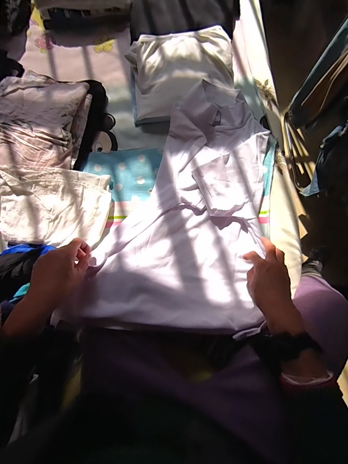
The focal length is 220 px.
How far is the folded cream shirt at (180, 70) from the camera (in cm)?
64.1
